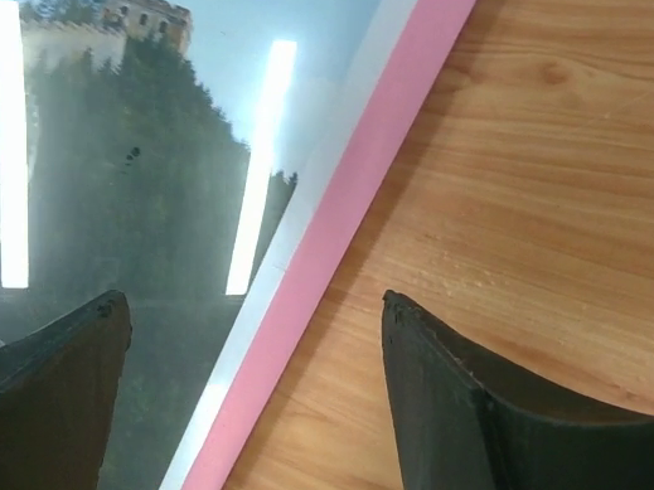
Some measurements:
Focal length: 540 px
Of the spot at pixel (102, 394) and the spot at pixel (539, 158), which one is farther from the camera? The spot at pixel (539, 158)
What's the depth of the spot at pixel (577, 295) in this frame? About 22 centimetres
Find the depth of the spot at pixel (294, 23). About 22 centimetres
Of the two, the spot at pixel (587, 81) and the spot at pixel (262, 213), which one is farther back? The spot at pixel (262, 213)
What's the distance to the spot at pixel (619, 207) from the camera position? About 21 centimetres
